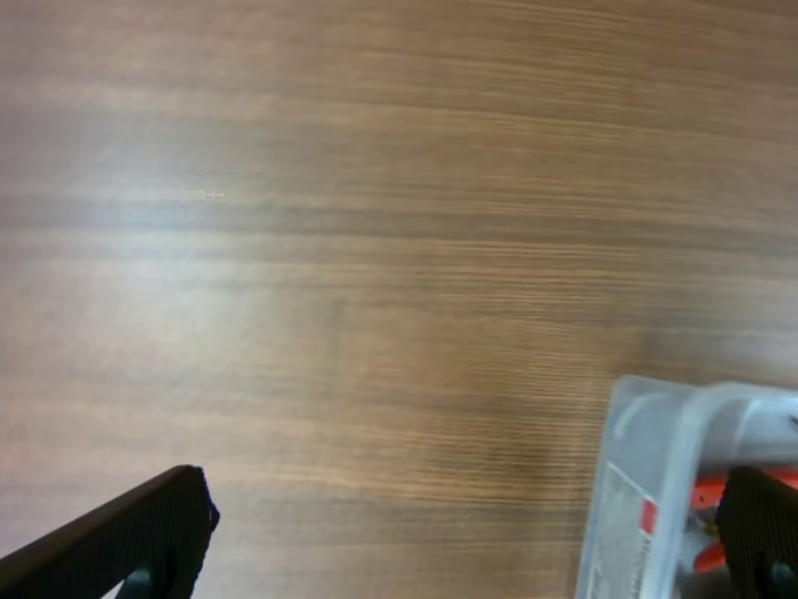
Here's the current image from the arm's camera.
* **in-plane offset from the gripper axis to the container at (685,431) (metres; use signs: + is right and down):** [0.079, 0.057]
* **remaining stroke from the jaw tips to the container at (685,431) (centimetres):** 8.4
